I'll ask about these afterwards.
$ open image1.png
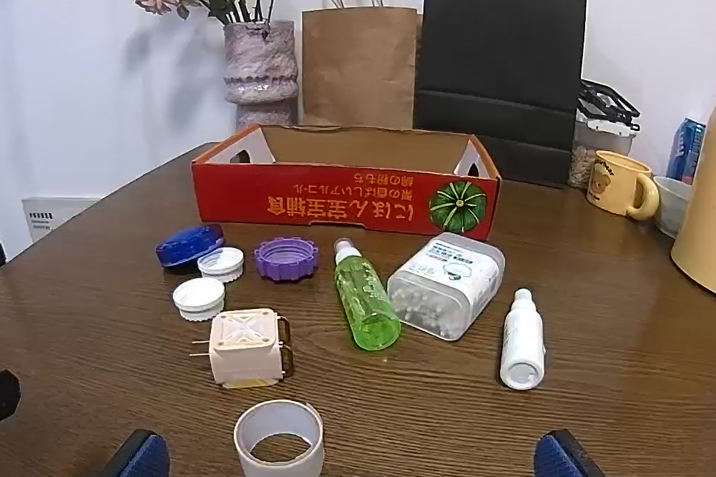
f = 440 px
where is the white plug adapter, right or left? left
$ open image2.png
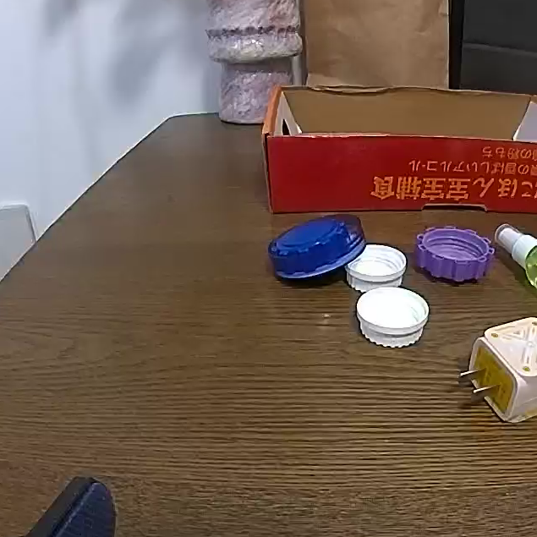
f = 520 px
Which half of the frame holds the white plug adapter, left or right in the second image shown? right
